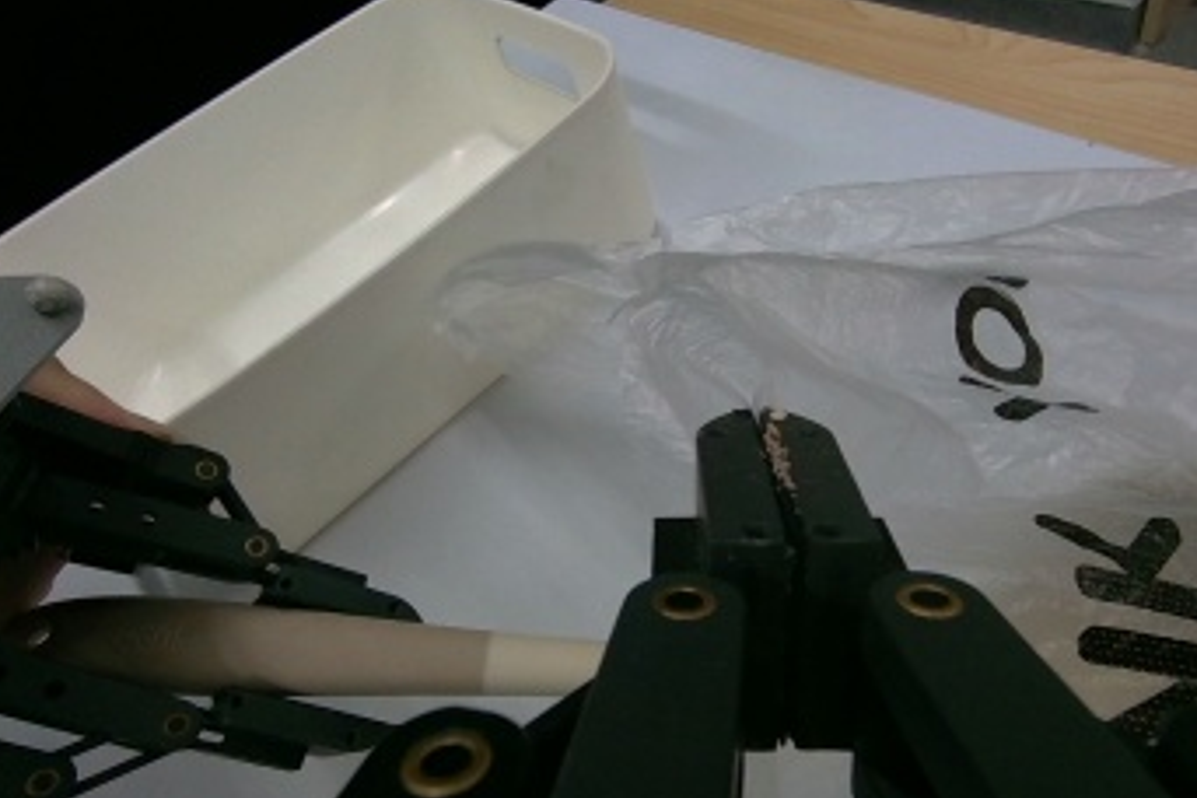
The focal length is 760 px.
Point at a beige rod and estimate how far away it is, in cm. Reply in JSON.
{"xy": [169, 642], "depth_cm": 17.8}
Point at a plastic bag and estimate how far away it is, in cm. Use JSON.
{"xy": [1100, 358], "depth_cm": 26.4}
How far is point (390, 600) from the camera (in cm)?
20.3
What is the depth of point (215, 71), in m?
0.90
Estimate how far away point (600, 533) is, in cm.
28.9
